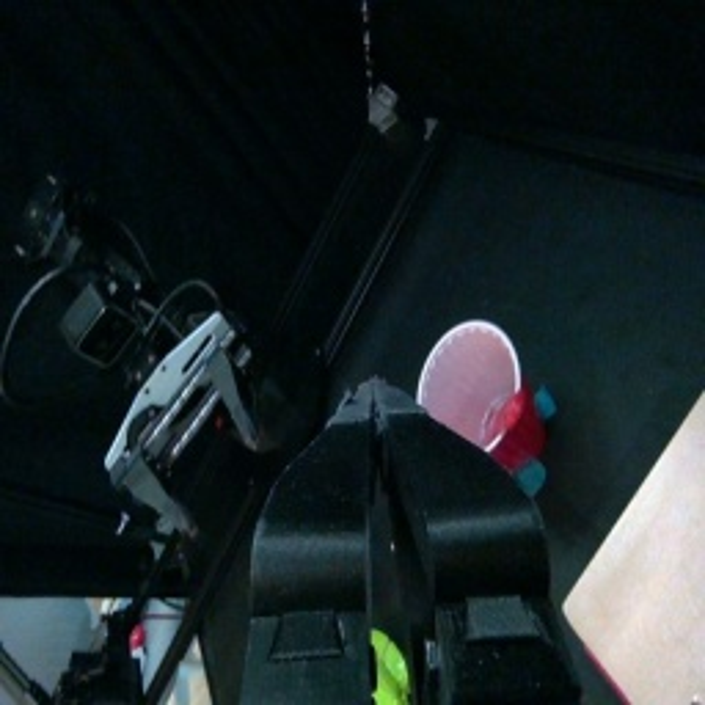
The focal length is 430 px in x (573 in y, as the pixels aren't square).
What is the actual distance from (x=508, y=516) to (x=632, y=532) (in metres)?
0.26

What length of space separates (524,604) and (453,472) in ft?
0.07

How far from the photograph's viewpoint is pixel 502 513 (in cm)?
7.5

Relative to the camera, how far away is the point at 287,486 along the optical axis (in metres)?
0.09

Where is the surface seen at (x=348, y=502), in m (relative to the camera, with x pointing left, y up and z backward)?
(0.001, -0.021, -0.081)

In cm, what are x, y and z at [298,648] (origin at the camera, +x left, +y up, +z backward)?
(0.9, -3.6, -6.9)

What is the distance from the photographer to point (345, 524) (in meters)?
0.08

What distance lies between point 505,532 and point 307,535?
34 mm

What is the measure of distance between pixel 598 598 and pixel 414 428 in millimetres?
242

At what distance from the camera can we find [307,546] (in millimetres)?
73

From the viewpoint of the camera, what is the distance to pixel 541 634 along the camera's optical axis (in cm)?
6.9

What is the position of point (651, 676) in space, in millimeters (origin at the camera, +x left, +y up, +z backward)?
(-171, -141, -247)

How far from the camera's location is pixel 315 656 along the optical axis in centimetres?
6.8

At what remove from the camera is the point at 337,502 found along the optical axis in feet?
0.27

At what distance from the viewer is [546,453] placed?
40.9 cm

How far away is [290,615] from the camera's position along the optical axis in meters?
0.07

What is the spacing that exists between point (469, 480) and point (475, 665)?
0.085ft

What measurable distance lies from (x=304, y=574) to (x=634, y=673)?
0.28m
